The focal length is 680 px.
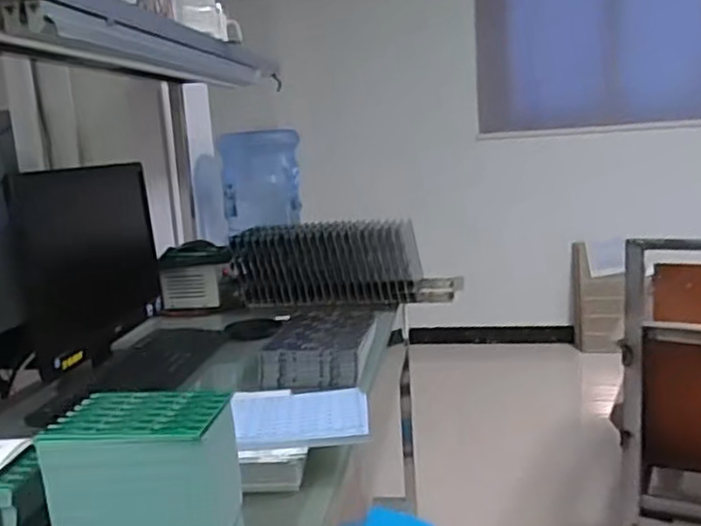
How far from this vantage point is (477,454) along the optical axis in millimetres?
2552

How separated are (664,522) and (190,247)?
4.482ft

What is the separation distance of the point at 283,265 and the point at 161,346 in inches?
14.95

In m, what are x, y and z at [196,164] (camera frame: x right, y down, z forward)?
(-0.479, -0.306, 2.102)

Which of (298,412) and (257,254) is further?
(257,254)

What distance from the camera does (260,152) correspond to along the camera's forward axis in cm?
200.4

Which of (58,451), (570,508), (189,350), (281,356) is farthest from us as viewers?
(570,508)

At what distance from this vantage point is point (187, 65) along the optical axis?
1.186m

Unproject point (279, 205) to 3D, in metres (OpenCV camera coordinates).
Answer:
(-0.216, -0.174, 2.058)

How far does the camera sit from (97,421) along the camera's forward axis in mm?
533

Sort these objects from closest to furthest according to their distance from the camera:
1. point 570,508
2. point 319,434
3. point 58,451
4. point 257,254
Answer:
point 58,451 → point 319,434 → point 257,254 → point 570,508

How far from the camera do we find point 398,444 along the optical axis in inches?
75.55

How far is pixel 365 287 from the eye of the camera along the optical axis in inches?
62.43

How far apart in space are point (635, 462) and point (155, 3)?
1.504 metres

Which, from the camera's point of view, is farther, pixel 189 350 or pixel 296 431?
pixel 189 350

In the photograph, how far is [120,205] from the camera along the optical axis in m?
1.283

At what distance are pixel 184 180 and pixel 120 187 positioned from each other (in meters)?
0.636

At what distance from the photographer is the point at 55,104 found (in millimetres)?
1693

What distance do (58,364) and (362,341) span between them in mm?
489

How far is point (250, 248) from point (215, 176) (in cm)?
65.4

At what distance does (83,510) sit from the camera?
0.525 m

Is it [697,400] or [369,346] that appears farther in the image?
[697,400]

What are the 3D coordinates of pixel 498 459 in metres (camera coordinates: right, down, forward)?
(0.547, 0.728, 2.532)
